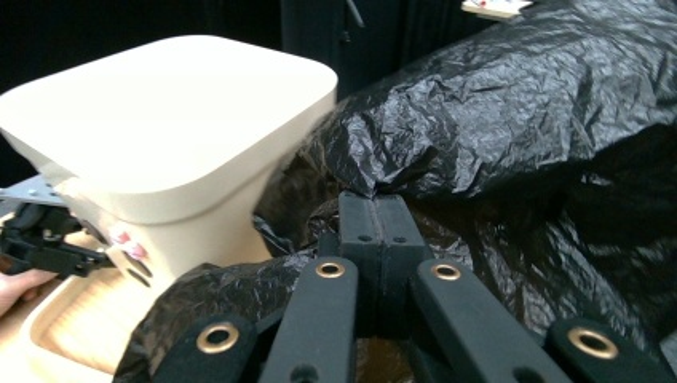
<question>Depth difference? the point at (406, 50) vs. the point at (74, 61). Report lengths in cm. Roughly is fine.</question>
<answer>approximately 88 cm</answer>
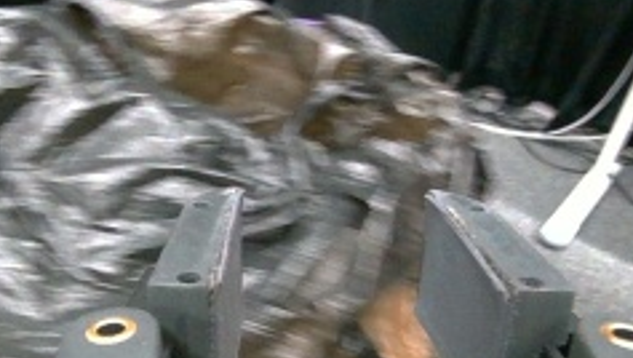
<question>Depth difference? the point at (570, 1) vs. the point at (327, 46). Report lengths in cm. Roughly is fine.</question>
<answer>approximately 168 cm</answer>
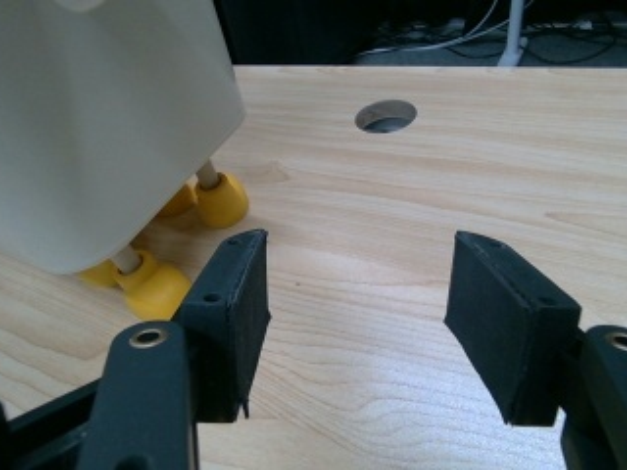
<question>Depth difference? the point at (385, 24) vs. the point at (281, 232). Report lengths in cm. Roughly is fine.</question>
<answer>approximately 173 cm</answer>
